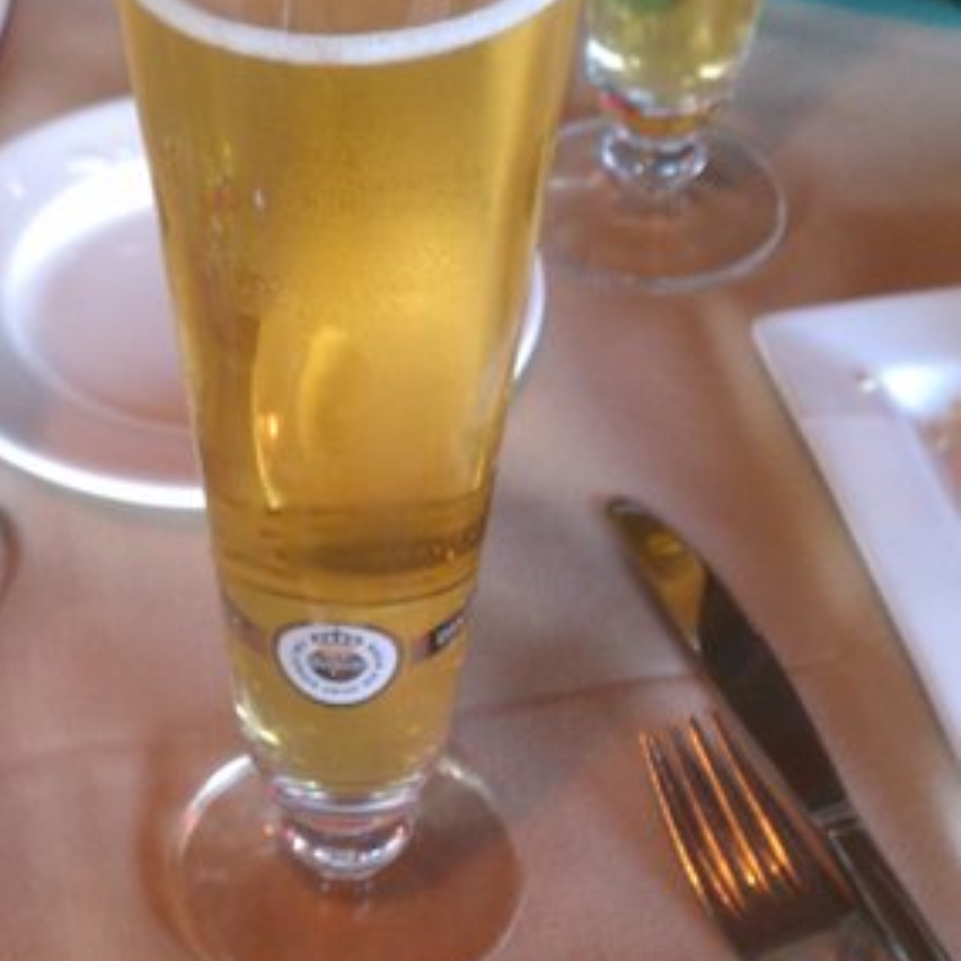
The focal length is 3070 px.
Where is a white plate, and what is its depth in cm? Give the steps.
Pixel: (76, 316)
Edge pixels: (28, 133), (123, 499)
Size in pixels = √((123 − 28)² + (499 − 133)²) = 378 px
True size ≈ 8.9 cm
Distance from the camera = focal length × true size ÷ size in pixels = 3070 × 8.9 ÷ 378 = 72.3 cm
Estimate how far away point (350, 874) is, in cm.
62.7
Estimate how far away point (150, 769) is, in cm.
63.1
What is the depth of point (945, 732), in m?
0.62
